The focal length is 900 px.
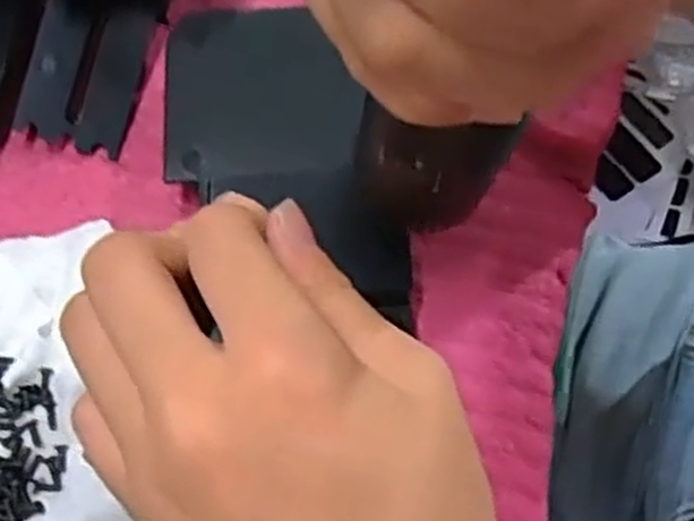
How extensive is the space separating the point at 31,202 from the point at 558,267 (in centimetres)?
16.7

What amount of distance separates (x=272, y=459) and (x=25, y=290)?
0.402 feet

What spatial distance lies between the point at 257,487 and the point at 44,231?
0.132 metres

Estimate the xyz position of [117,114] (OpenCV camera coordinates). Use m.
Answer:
(-0.076, -0.048, 0.294)

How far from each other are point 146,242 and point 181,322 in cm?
2.3

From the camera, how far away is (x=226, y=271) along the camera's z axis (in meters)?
0.199

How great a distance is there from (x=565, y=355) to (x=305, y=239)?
301 mm

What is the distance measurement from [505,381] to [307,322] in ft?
0.324

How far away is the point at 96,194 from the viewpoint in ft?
0.930

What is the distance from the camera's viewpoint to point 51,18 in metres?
0.285

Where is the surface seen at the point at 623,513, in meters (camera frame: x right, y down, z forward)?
(0.135, 0.125, 0.443)

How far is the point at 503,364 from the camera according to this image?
27.0cm

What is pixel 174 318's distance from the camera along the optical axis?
198mm

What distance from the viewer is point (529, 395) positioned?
0.875ft

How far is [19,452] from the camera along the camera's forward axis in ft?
0.821

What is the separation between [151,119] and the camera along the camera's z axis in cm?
29.4

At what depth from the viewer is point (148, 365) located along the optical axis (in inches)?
7.55

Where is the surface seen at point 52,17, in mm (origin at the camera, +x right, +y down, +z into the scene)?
(-94, -77, 285)
